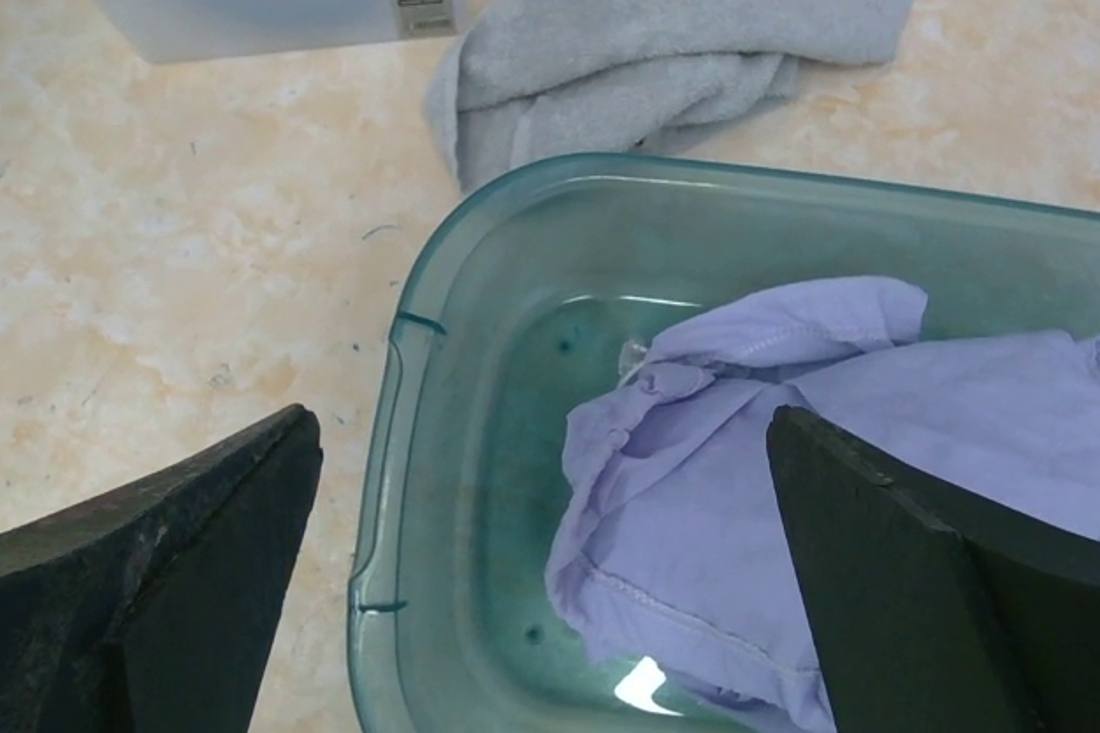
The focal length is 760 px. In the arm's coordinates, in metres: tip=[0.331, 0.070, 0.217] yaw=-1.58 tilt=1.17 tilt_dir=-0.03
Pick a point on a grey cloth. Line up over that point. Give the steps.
Grey cloth: at (652, 25)
Where the gripper would land: (526, 495)
Error right in the image ≈ 0.053 m
Error up in the image ≈ 0.209 m
Image right, in the arm's axes = (cos(yaw), sin(yaw)) = (cos(-1.58), sin(-1.58)) = (-0.009, -1.000)
Image up, in the arm's axes = (-sin(yaw), cos(yaw)) = (1.000, -0.009)
Move = error right × image right + error up × image up = 0.053 × (-0.009, -1.000) + 0.209 × (1.000, -0.009) = (0.209, -0.055) m
New position = tip + move = (0.331, 0.070) + (0.209, -0.055) = (0.540, 0.015) m
Length of the move = √(0.209² + (-0.055)²) = 0.216 m
Lined up before the move (within 0.02 m)? 0.216 ≥ 0.02, so no
